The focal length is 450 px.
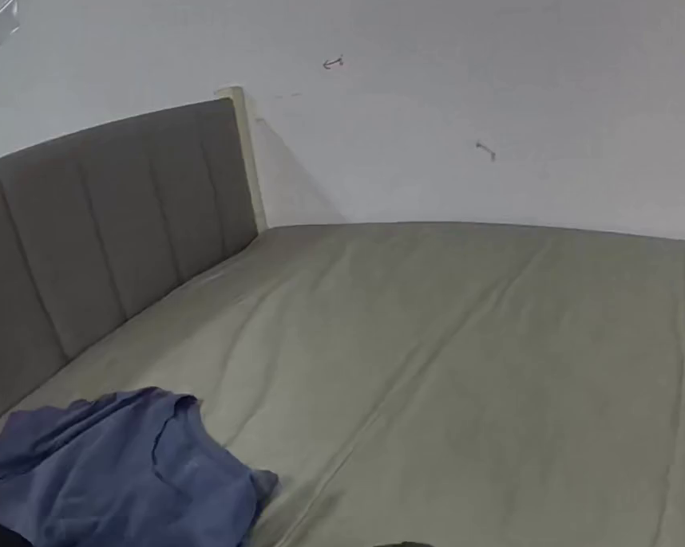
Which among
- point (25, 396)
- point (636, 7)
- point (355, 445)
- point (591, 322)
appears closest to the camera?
point (355, 445)

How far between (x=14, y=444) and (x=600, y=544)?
0.65 metres

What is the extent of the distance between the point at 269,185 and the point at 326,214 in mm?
177

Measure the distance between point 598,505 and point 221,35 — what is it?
48.96 inches

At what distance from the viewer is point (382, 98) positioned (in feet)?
3.23

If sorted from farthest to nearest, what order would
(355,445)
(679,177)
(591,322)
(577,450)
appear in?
(679,177) > (591,322) > (355,445) > (577,450)

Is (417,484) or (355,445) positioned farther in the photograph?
(355,445)

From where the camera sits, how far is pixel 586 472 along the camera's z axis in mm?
312

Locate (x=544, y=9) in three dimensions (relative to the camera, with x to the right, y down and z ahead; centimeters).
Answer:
(37.6, -55.1, 76.6)

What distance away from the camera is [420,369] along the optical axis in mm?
490

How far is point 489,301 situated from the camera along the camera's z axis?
24.60 inches

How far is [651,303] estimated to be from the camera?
21.72 inches

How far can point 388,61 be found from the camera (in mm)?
947

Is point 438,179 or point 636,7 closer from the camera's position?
point 636,7

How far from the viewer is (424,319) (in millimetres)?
601

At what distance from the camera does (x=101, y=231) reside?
2.461ft

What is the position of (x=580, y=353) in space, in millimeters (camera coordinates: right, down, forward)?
(273, 85, 470)

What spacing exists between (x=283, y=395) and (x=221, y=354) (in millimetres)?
154

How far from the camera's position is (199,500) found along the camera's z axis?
0.36 meters

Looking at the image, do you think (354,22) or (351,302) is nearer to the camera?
(351,302)

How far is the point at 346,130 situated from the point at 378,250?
34.3 cm

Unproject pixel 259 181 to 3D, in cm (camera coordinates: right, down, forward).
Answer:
(-22.1, -24.9, 120.2)

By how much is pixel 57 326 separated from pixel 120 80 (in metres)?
0.94
